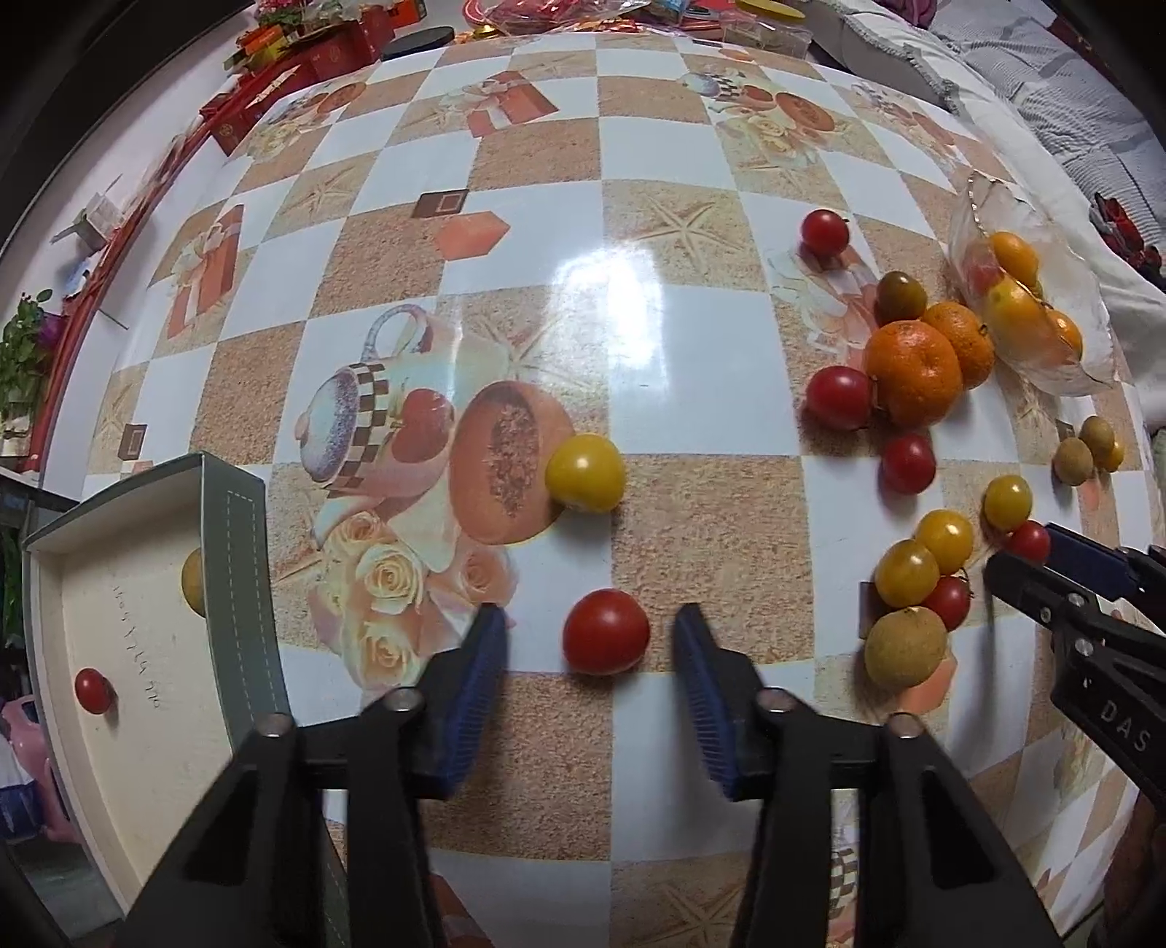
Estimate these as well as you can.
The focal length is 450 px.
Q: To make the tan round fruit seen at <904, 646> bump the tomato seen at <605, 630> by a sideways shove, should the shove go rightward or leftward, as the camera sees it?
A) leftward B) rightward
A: A
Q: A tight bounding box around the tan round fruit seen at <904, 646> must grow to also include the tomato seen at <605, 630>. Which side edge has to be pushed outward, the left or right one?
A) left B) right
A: A
